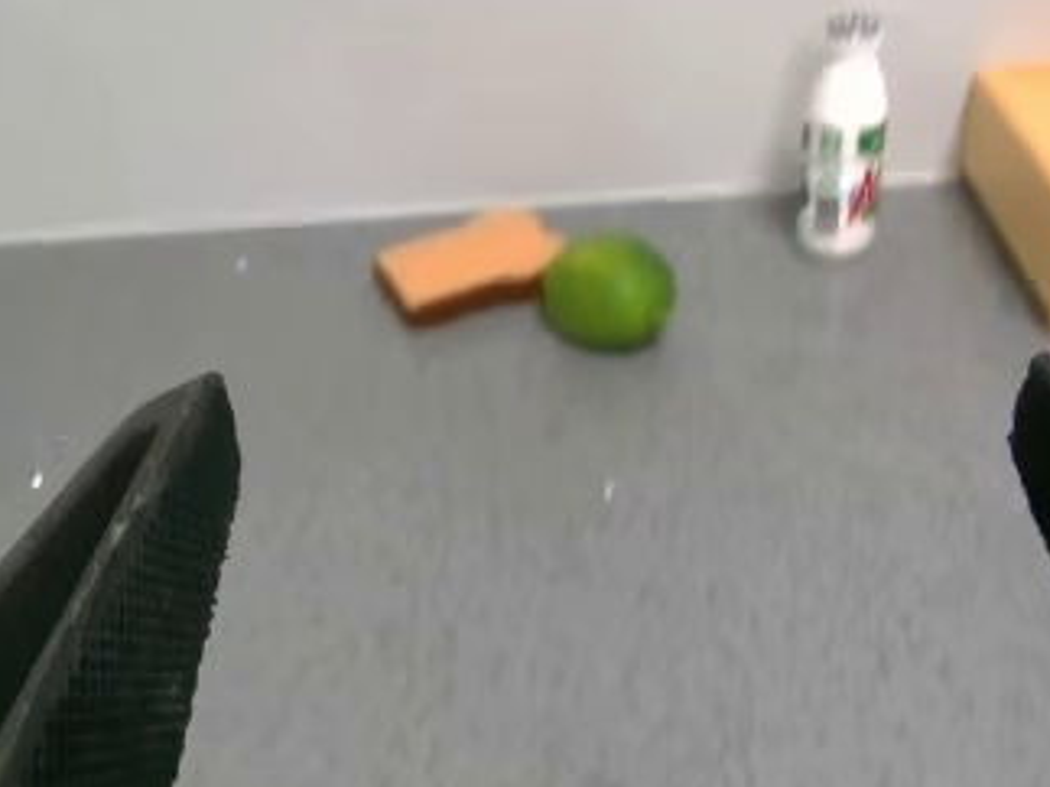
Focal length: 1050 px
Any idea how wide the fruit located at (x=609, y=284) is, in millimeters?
Approx. 77 millimeters.
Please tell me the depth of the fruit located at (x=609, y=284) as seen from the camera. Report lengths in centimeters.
Approx. 59.6 centimeters.
